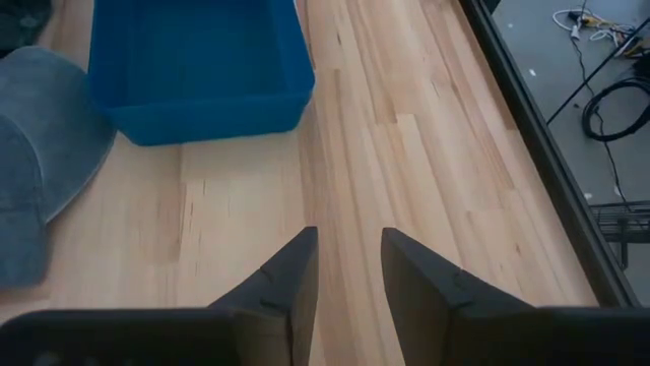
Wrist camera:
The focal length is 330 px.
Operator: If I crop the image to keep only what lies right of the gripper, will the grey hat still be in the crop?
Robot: no
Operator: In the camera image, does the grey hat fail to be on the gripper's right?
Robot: yes
